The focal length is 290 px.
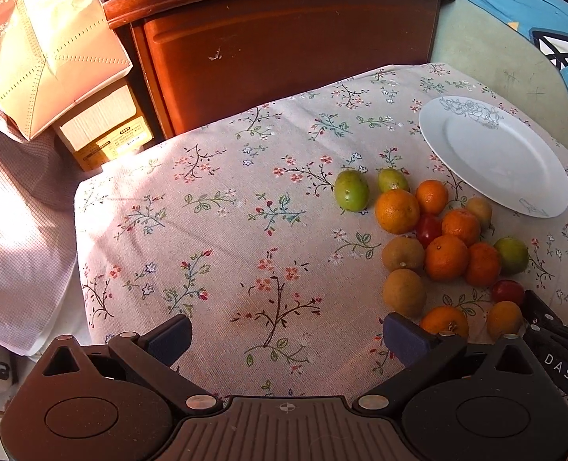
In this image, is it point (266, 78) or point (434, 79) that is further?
point (434, 79)

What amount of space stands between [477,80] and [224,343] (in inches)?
20.38

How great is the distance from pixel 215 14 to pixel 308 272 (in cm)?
25.7

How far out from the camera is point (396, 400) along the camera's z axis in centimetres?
5.8

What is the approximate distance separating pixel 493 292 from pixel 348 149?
0.596 feet

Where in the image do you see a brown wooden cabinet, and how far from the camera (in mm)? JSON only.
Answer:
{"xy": [288, 49], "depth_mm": 296}

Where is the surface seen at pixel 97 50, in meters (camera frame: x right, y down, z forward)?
(-0.208, -0.205, 0.234)

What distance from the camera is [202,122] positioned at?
1.035ft

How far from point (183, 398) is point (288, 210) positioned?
180 mm

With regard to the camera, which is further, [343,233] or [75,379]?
[343,233]

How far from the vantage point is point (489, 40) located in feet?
0.984

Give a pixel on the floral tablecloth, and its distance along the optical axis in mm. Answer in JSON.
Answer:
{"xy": [229, 249], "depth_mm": 208}

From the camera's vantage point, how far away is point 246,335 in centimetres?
16.9

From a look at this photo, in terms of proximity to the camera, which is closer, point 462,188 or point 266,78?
point 462,188

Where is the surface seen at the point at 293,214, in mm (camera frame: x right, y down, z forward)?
(7, -12, 227)

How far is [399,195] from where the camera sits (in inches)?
7.77

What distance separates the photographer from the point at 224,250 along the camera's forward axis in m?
0.208

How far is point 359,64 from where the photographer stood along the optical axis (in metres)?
0.360

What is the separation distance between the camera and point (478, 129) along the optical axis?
0.286 meters
